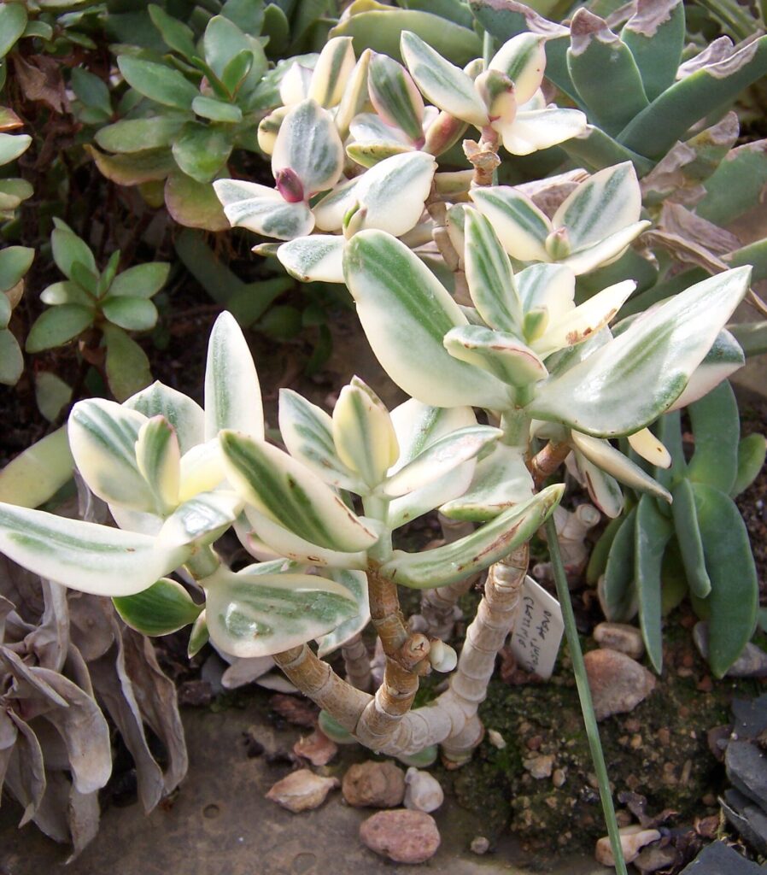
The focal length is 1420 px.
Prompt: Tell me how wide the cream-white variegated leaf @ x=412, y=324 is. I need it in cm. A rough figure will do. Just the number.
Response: 3

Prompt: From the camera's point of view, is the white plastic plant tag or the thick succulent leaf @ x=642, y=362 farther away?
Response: white plastic plant tag

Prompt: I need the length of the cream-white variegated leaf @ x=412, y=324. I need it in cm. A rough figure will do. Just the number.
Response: 7

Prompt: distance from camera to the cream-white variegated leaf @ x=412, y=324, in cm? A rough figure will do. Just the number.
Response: 46

